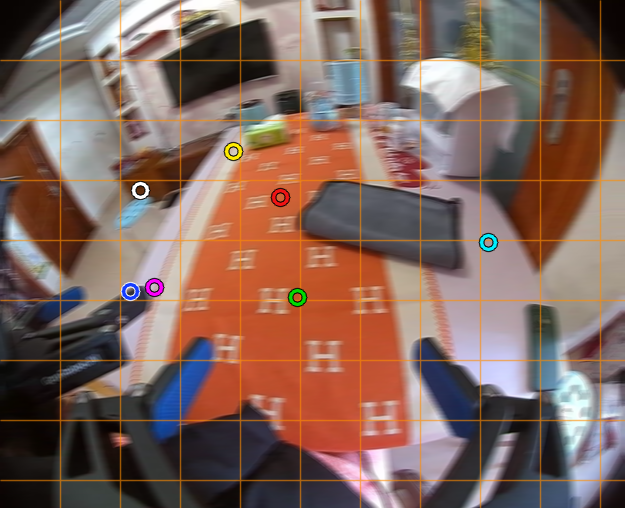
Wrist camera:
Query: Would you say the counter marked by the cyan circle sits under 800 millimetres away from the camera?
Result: yes
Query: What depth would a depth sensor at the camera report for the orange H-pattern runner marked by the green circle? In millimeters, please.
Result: 377 millimetres
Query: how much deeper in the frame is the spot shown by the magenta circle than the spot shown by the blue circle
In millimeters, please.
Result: 312 millimetres
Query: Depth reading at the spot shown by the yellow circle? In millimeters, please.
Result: 777 millimetres
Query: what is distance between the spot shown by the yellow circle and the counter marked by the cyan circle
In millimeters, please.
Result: 851 millimetres
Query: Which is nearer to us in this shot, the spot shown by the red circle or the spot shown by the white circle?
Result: the spot shown by the red circle
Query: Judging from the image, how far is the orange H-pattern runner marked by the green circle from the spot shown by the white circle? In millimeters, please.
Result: 2703 millimetres
